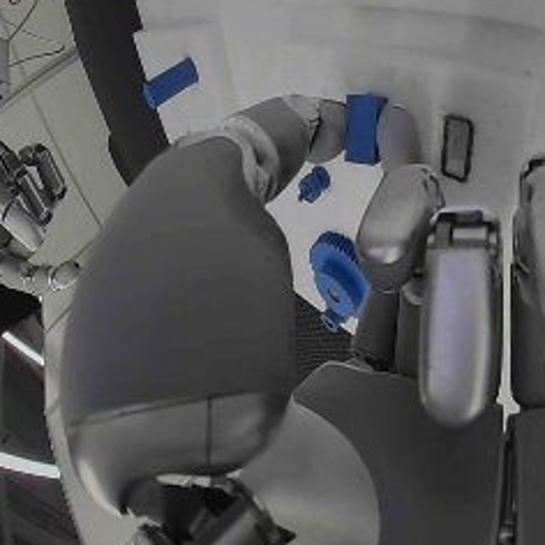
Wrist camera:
Question: Find the depth of the small blue peg at (361, 123). Tell me briefly.
Answer: I'd estimate 0.112 metres.

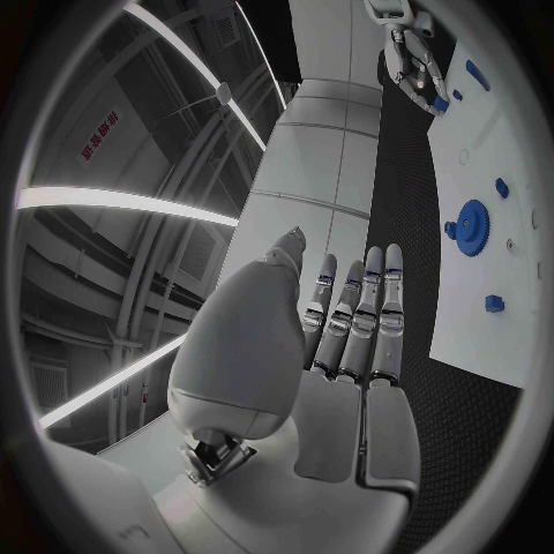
Question: Find the depth of the point at (222, 125). Tell me briefly.
Answer: I'd estimate 2.007 metres.

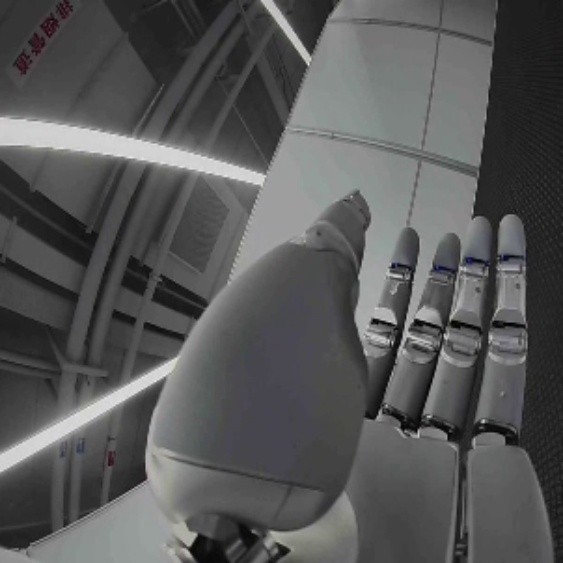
Question: Find the depth of the point at (403, 99). Tell me briefly.
Answer: I'd estimate 1.118 metres.

